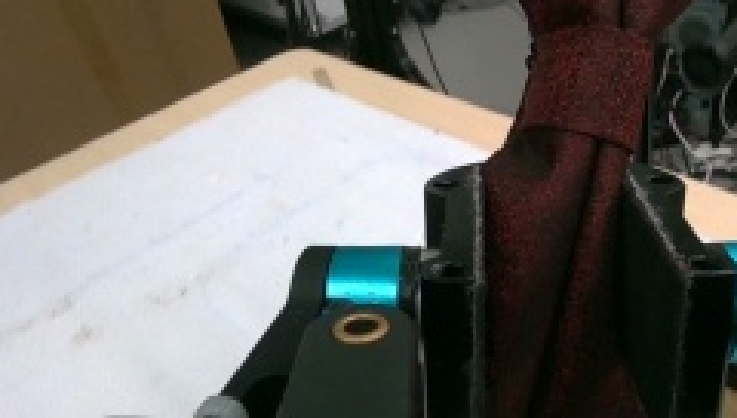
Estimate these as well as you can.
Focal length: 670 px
Query: Is pixel 69,382 or pixel 99,198 the nearer one?
Result: pixel 69,382
Query: Which is farther out, pixel 256,53 or pixel 62,139?
Result: pixel 256,53
Query: Find the distance between pixel 256,87 and the camera. Use m. Digits only.
Result: 0.671
Query: Which one is closer to the lens, pixel 62,130 or pixel 542,16, in this image?
Result: pixel 542,16
Query: Distance of pixel 99,198 relative to pixel 62,139 in m? Digits only.
Result: 1.519
